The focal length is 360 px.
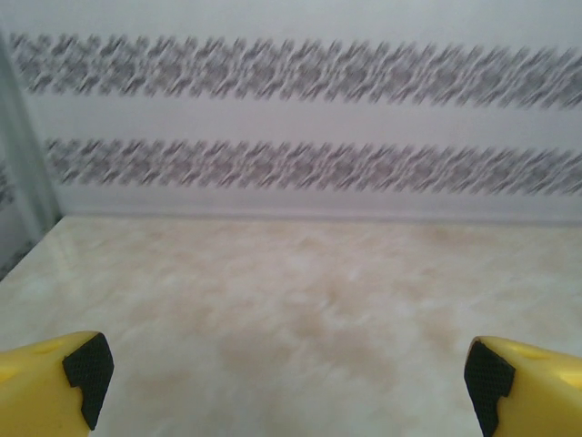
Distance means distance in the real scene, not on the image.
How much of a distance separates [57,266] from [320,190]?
36.8cm

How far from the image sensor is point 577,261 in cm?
47.0

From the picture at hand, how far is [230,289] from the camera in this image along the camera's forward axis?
409mm

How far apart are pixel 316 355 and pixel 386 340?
0.074 meters

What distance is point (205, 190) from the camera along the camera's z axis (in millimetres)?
550

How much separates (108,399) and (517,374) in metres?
0.317

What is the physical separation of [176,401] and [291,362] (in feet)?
0.340

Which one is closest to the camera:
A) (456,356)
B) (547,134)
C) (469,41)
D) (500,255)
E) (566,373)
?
(566,373)

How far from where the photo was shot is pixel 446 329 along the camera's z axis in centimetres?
36.8

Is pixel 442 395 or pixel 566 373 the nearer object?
pixel 566 373

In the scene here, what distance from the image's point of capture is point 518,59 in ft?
1.501

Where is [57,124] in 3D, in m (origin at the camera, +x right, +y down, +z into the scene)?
(-0.317, -0.135, 0.494)

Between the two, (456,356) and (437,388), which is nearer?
(437,388)

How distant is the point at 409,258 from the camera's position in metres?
0.466

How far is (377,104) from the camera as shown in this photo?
486 millimetres

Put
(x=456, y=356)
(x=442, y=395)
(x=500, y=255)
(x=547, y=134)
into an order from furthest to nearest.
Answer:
1. (x=547, y=134)
2. (x=500, y=255)
3. (x=456, y=356)
4. (x=442, y=395)

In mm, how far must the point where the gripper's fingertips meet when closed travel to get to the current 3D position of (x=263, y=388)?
240

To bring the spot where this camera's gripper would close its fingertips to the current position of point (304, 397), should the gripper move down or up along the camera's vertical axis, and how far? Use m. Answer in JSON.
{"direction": "down", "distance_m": 0.115}

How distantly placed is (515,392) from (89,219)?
0.563 m

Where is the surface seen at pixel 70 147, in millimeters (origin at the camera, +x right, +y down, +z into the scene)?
(-309, -106, 512)

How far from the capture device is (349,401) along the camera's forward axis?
11.75 inches

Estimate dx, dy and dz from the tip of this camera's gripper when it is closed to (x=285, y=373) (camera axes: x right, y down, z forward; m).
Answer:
(-0.001, 0.102, 0.226)

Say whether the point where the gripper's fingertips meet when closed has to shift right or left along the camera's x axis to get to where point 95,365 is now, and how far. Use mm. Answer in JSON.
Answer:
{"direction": "left", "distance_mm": 48}

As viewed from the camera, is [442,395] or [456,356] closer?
[442,395]

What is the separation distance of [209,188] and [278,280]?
0.204 meters

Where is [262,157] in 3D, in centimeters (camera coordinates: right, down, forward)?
(-3.3, -9.4, 52.4)

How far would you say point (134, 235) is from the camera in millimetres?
495
